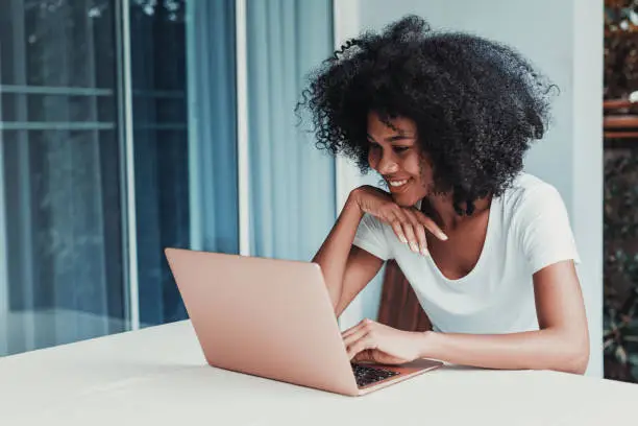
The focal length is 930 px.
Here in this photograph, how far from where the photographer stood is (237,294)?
1.50 metres

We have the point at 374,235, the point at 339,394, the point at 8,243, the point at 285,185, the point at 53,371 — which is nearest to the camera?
the point at 339,394

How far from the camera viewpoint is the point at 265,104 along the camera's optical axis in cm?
361

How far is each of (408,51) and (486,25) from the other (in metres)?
1.63

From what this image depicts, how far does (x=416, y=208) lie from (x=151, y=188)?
1377 mm

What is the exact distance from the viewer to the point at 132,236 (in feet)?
10.3

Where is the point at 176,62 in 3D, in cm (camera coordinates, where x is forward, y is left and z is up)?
(325, 50, 53)

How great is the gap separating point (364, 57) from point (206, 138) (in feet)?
4.83

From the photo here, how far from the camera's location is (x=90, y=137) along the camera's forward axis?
2.98 metres

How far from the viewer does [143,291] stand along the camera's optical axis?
3.19m

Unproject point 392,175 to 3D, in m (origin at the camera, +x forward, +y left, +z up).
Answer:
(1.94, -0.15, 0.08)

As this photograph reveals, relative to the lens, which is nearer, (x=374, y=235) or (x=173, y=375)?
(x=173, y=375)

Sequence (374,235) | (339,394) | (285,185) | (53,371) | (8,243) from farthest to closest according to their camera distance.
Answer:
(285,185)
(8,243)
(374,235)
(53,371)
(339,394)

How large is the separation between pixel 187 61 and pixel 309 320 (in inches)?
81.1

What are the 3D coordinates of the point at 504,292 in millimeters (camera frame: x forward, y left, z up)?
(1953, -390, -168)

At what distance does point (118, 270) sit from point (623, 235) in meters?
1.72

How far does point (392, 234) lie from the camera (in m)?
2.10

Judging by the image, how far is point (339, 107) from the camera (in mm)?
2090

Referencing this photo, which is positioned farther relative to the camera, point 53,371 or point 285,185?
point 285,185

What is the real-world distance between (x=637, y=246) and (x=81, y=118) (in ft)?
6.20

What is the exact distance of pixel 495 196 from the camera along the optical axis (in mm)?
1937

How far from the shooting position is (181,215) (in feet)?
10.8

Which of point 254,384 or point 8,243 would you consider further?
point 8,243
